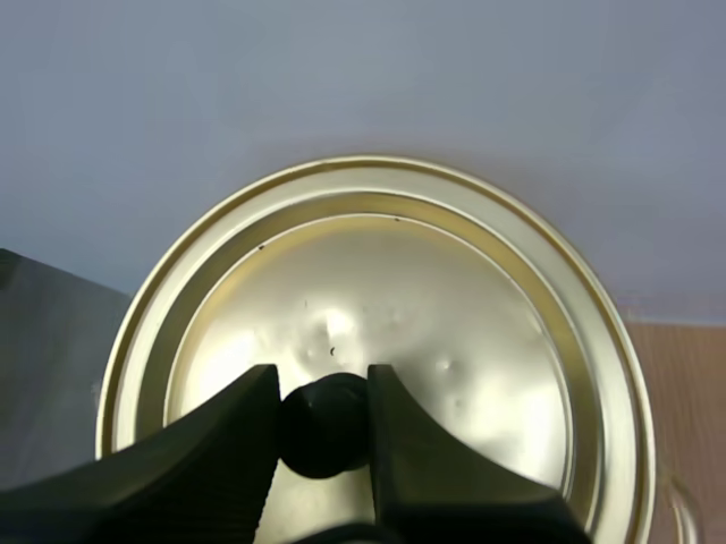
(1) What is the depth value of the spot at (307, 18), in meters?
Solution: 0.112 m, roughly.
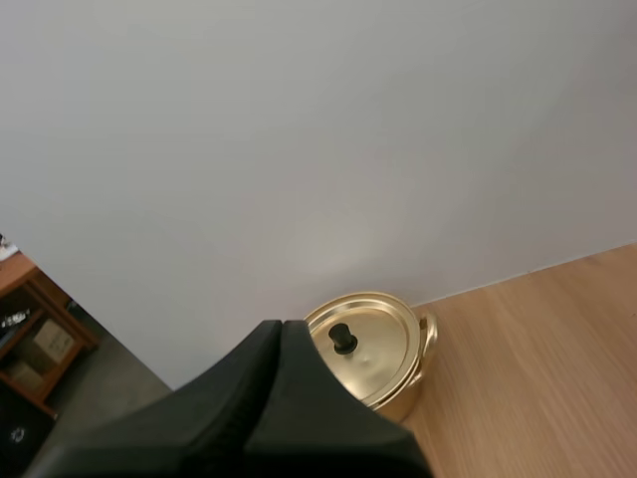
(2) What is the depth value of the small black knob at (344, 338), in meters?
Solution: 0.421 m, roughly.
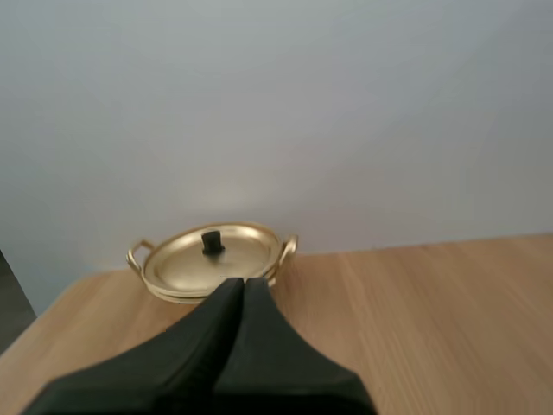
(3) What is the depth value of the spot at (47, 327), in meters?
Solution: 0.454 m, roughly.
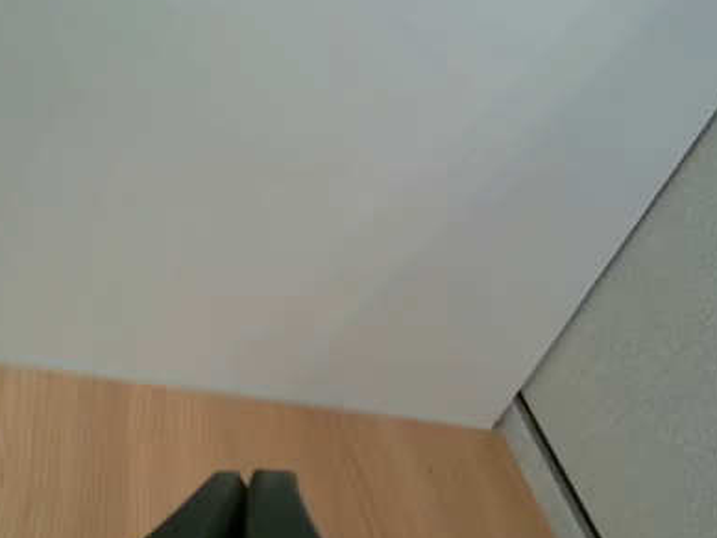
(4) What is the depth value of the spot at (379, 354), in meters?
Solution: 0.548 m, roughly.
